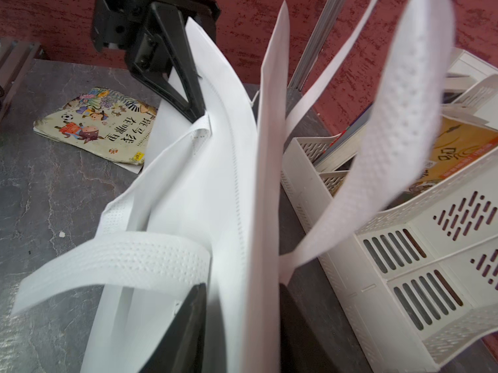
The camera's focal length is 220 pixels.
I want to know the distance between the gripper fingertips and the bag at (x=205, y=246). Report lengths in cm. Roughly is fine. Measured at the fingertips, my distance to the bag at (x=205, y=246) is 3 centimeters.
